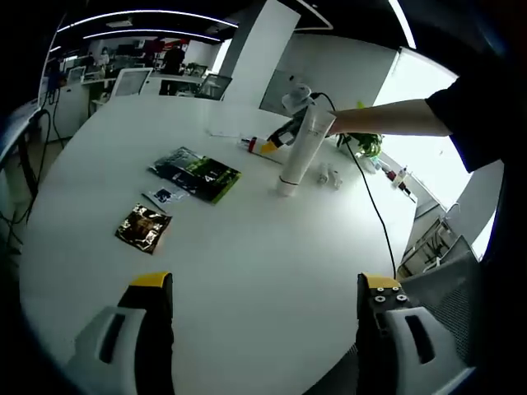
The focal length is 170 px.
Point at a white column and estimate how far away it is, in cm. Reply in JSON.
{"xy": [245, 69], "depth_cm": 221.9}
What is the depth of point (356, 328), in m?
0.169
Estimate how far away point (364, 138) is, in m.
0.892
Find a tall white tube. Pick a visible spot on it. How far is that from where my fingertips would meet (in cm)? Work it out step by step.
Where the fingertips would meet: at (263, 264), depth ≈ 12.4 cm
Tall white tube: at (317, 123), depth ≈ 26.8 cm
Forward = object depth − fingertip depth = 26.8 − 12.4 = 14.4 cm
Right of the fingertips ≈ 8.9 cm
Down from the fingertips ≈ -17.8 cm
Total distance = √(forward² + right² + down²) = √(14.4² + 8.9² + (-17.8)²) = 24.6 cm
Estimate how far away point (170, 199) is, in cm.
23.5
